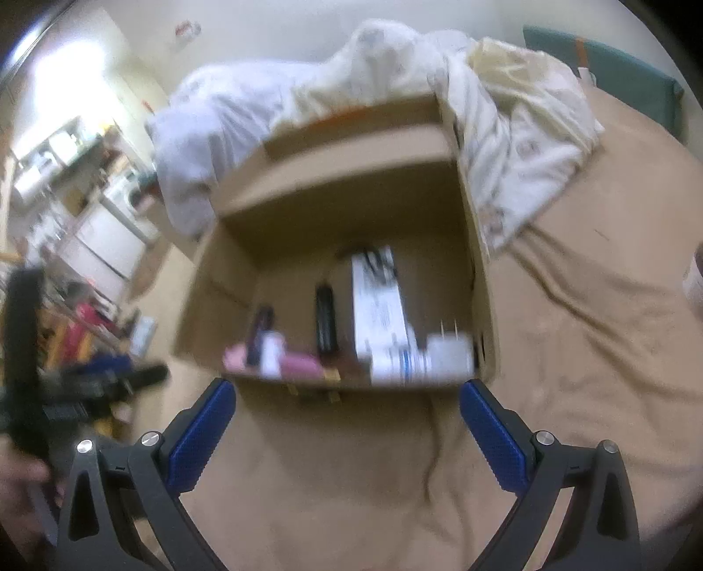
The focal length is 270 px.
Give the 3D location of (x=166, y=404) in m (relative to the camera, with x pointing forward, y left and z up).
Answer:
(0.321, 0.279, -0.153)

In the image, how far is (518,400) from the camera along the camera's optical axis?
18.2cm

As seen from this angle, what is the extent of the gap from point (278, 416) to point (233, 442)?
6.9 centimetres

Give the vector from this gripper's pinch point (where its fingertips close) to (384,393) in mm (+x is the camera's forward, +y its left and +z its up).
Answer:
(103, -30, -43)

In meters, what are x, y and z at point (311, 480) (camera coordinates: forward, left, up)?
(0.207, 0.035, -0.160)

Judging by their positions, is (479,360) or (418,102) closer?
(479,360)

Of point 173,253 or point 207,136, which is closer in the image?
point 207,136

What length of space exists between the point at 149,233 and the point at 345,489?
3.050 m

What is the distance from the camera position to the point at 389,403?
225 millimetres

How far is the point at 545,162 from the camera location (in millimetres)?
250

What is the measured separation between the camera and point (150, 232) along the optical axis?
2.206 meters

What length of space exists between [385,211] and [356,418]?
0.677 feet

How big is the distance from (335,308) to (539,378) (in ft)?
0.714

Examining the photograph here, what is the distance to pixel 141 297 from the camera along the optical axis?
1.686 metres

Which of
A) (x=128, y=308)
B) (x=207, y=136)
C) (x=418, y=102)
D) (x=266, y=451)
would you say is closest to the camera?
(x=266, y=451)

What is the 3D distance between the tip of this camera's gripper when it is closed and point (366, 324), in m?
0.105

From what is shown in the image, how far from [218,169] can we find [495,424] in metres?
0.666

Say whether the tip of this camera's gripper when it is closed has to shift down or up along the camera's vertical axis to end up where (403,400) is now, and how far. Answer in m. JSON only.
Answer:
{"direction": "down", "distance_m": 0.047}

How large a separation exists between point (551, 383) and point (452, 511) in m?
0.132

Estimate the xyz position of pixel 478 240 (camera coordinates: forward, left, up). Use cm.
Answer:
(16.0, -8.4, 4.2)

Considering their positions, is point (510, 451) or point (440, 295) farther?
point (440, 295)

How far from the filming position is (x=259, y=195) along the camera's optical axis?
10.85 inches

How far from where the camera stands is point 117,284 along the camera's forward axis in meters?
1.834

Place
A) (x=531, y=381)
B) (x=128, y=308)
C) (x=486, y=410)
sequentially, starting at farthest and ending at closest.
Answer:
1. (x=128, y=308)
2. (x=531, y=381)
3. (x=486, y=410)

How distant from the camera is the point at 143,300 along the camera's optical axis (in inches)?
64.66

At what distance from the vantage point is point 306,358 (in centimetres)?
26.9

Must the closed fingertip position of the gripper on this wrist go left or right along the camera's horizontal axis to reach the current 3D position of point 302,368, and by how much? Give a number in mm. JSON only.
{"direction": "left", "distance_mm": 46}
